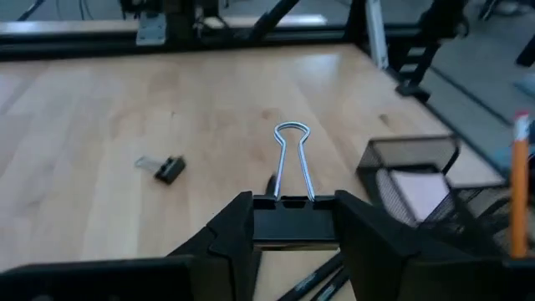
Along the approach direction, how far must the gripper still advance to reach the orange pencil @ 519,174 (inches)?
2.6 inches

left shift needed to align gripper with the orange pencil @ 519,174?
No

